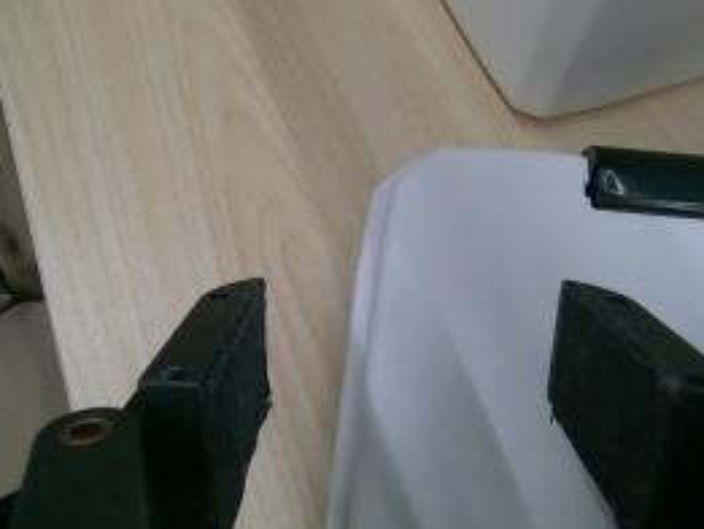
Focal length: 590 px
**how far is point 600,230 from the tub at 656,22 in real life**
Around 61 millimeters.

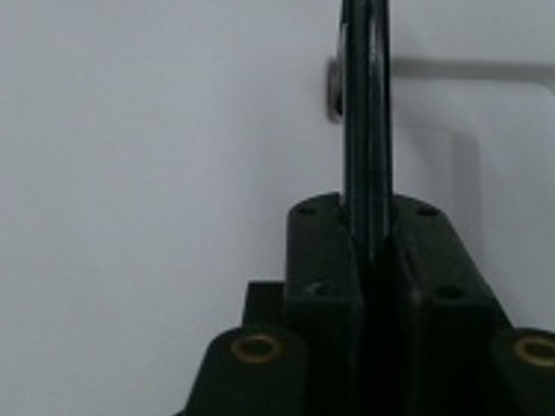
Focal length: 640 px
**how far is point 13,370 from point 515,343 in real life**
Around 110 millimeters.

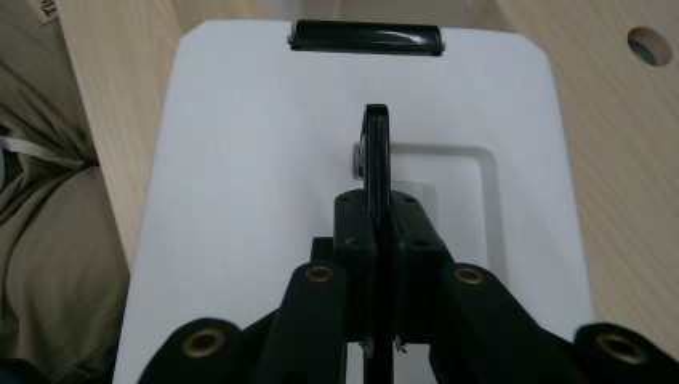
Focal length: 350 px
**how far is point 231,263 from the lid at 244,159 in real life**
Around 40 millimeters.

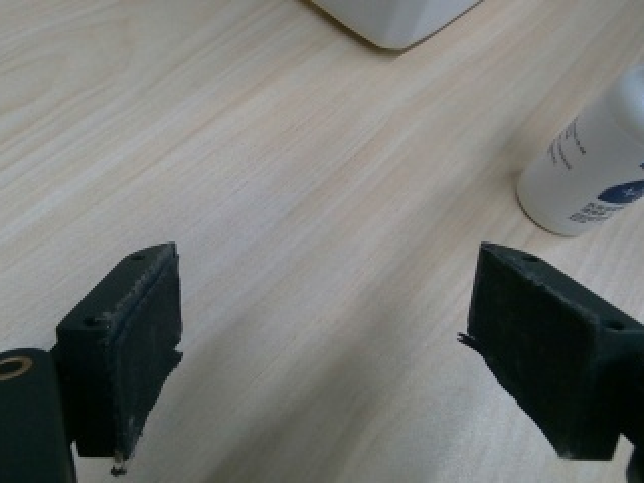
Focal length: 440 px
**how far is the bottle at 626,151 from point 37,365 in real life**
Around 145 millimeters.

